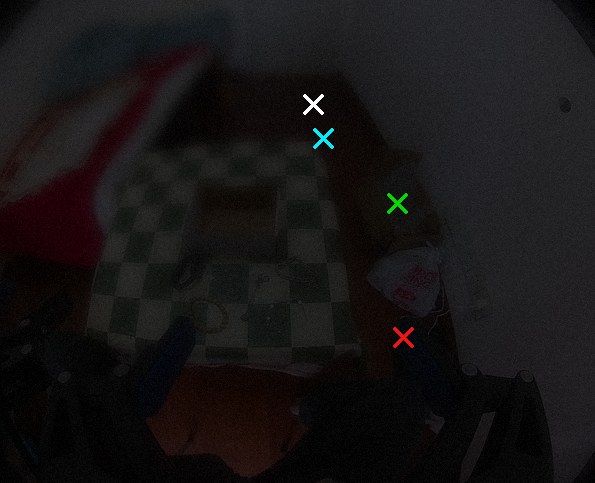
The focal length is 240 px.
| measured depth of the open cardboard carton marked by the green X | 994 mm |
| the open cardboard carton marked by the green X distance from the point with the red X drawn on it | 1006 mm |
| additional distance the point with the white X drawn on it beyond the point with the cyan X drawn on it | 251 mm |
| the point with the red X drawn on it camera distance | 95 mm |
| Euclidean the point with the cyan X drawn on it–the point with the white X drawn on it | 503 mm |
